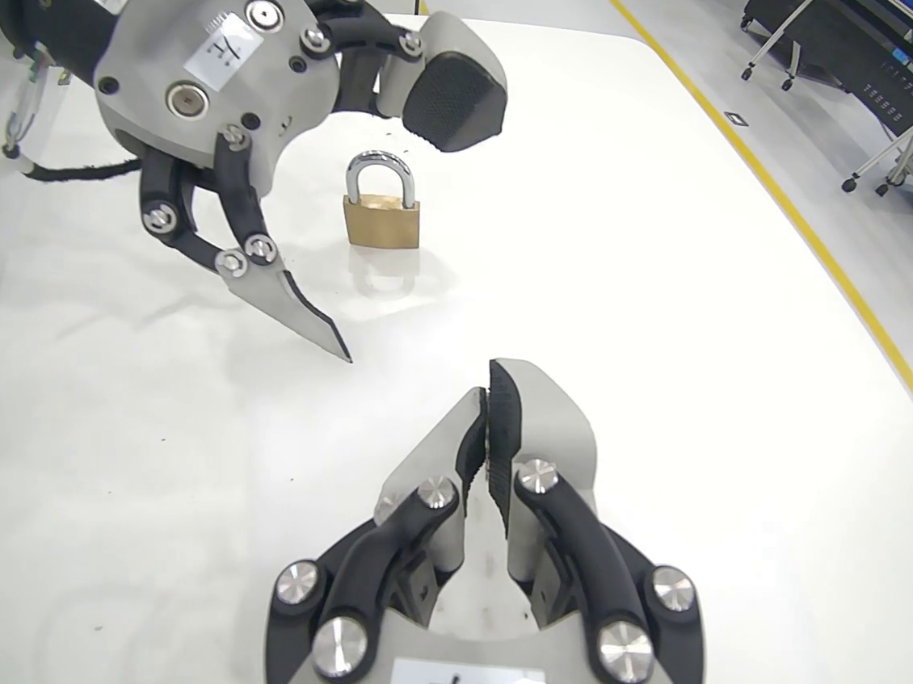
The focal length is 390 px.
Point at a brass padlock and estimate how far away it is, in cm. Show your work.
Location: (376, 219)
Edge pixels: (381, 151), (381, 248)
Apparent size = 248 - 151 = 97 px
Actual size ≈ 5.7 cm
Distance = focal length * actual size / apparent size = 390 * 5.7 / 97 = 22.9 cm
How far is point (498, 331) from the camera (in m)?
0.237
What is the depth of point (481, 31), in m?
0.399
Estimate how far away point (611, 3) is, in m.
2.620
